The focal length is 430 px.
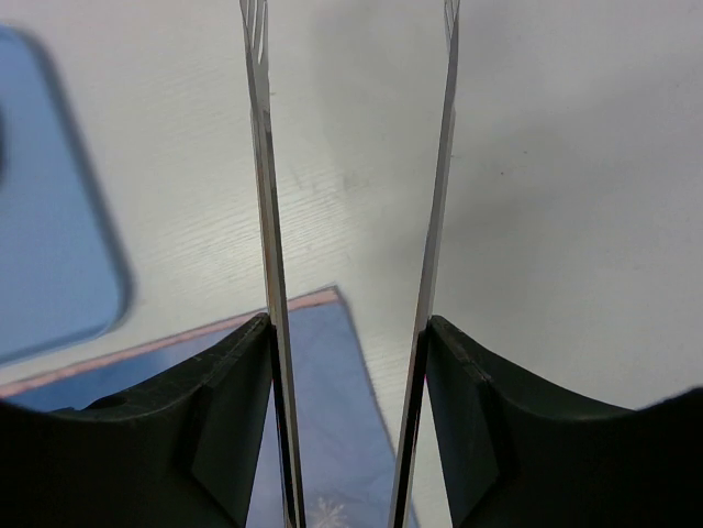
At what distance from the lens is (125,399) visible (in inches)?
2.96

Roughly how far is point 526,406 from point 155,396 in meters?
0.064

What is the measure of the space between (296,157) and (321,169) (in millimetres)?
18

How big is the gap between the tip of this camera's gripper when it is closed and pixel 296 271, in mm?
149

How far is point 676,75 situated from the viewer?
0.836ft

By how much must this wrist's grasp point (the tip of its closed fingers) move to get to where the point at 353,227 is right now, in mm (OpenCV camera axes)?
(4, -44, 136)

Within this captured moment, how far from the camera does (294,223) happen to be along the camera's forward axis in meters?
0.289

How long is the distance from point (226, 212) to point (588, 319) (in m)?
0.248

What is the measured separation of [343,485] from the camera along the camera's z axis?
308mm

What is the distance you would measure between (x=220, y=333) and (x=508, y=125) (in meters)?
0.235

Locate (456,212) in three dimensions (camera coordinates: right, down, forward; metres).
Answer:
(0.070, -0.032, 0.278)

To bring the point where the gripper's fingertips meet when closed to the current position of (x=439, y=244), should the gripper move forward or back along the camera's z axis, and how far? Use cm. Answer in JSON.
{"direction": "forward", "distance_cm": 13.3}

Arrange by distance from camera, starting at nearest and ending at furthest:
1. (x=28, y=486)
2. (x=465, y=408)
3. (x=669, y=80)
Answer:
(x=28, y=486), (x=465, y=408), (x=669, y=80)

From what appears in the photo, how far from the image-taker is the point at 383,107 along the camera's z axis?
0.273 metres

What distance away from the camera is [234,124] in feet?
0.932

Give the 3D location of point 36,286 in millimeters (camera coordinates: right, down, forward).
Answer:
(-227, 18, 312)

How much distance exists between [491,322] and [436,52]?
0.175 m

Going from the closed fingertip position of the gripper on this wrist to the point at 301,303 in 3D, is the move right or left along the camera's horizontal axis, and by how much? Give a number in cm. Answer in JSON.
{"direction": "left", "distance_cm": 3.1}

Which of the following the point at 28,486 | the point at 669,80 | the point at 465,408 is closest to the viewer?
the point at 28,486

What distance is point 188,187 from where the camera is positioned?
0.293 m

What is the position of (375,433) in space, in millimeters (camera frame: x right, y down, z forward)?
(19, 119, 301)

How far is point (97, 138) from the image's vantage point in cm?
29.4

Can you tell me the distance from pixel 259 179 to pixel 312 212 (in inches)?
1.63

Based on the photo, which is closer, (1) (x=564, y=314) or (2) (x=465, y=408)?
(2) (x=465, y=408)

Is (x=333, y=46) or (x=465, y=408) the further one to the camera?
(x=333, y=46)

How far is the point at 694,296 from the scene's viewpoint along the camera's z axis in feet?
0.887

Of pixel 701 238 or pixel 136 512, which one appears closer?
pixel 136 512
